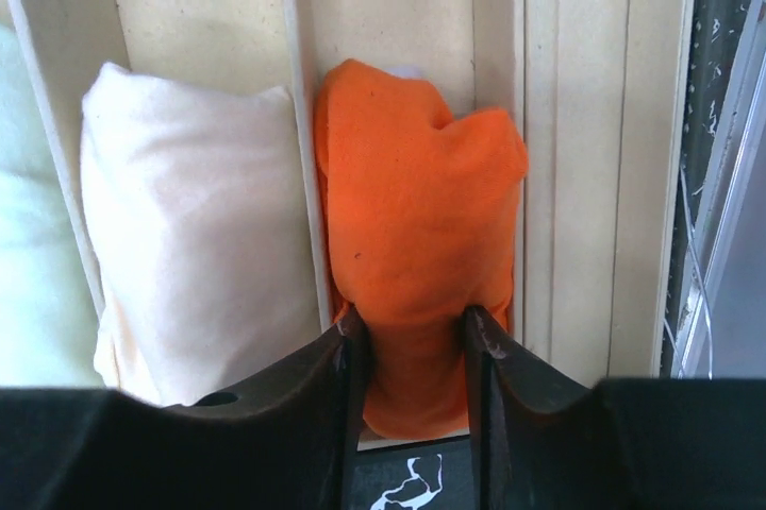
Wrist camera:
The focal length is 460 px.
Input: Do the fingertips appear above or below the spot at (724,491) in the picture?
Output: Above.
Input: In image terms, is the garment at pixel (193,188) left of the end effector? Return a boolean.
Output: True
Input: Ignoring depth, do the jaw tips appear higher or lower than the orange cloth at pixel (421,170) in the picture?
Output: Lower.
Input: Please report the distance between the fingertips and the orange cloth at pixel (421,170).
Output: Roughly 0.048 meters.
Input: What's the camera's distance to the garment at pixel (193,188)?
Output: Roughly 0.126 meters.
